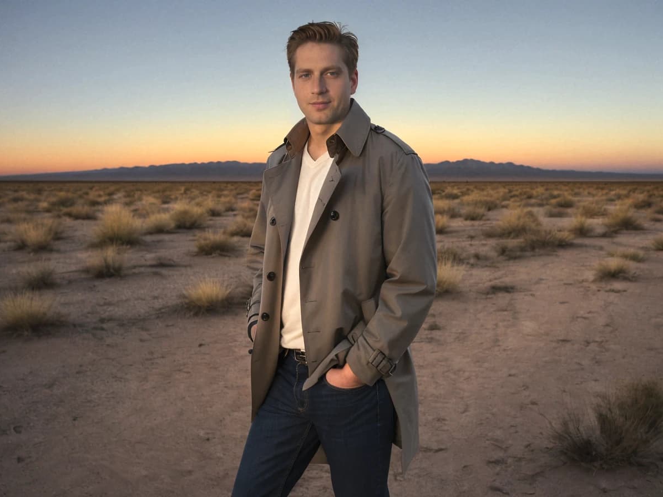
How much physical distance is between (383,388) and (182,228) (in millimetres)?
15363

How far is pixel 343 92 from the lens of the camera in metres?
1.79

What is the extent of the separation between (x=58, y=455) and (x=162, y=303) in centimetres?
401

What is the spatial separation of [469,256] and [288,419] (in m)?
9.77

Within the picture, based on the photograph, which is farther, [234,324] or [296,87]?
[234,324]

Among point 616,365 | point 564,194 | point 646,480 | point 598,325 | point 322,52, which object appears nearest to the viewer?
point 322,52

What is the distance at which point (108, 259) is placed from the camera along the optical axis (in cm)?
929

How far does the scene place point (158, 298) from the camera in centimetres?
797

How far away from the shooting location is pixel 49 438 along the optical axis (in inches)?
158

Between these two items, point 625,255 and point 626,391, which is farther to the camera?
point 625,255

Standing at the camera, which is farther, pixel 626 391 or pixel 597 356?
pixel 597 356

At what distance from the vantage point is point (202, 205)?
932 inches

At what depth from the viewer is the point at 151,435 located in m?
4.07

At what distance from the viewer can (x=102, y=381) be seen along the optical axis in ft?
16.6

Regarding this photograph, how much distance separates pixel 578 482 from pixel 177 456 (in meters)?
2.70

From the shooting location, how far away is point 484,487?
3.37 meters

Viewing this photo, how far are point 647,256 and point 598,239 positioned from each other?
271 cm

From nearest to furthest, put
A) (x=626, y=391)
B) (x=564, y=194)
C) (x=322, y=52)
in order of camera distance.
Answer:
(x=322, y=52) → (x=626, y=391) → (x=564, y=194)

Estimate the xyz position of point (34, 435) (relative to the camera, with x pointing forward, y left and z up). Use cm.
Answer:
(406, 227, -143)

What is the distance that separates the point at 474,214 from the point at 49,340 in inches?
596

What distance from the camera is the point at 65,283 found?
28.9ft

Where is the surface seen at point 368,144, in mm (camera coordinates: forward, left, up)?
(1780, -124, 348)

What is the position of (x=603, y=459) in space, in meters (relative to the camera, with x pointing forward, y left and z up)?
(3.50, -1.79, -1.39)
